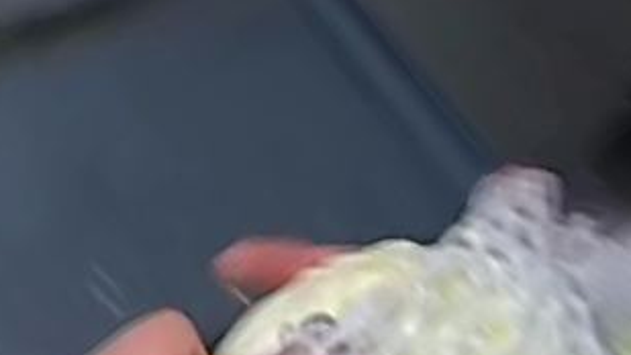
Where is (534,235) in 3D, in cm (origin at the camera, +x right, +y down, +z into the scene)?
(6.1, 1.6, 33.5)

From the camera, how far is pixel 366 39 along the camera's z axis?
2.238 feet

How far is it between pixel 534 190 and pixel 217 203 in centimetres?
27.2

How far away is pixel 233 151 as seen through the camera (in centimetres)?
60.9

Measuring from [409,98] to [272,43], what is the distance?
84 mm

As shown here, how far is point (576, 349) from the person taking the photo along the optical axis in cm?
31.2

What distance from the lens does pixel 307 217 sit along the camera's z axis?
0.603m

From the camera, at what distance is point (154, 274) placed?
580 mm

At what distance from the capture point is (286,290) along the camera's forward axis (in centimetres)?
34.8

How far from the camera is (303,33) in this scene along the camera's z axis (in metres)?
0.678

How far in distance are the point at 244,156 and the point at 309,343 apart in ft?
1.089

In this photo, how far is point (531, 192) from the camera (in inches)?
13.82

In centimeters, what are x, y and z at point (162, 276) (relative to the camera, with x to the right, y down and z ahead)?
(-7.8, 5.0, 58.1)

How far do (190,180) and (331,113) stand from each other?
0.090m

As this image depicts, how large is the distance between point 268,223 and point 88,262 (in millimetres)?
95

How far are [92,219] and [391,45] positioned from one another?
0.213 m

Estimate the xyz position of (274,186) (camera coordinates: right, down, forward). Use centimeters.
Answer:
(-2.2, 0.5, 60.5)

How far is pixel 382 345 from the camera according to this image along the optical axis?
0.294 meters
